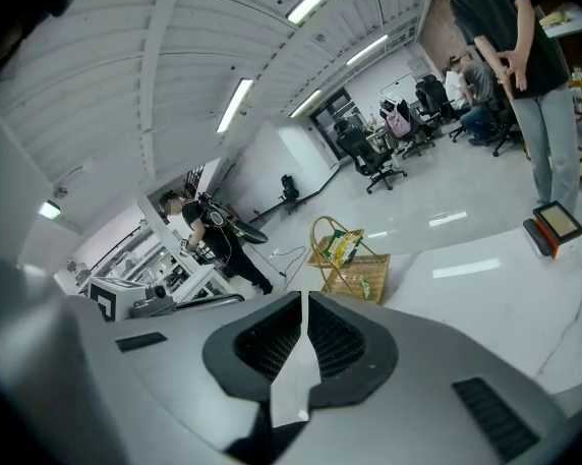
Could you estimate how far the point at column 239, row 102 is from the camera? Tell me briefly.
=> About 6 ft.
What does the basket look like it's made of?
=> Woven wicker or a similar material
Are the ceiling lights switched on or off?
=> The ceiling lights are switched on.
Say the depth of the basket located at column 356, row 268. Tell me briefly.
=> Looks like 2 ft.
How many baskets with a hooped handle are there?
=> There is one basket with a hooped handle.
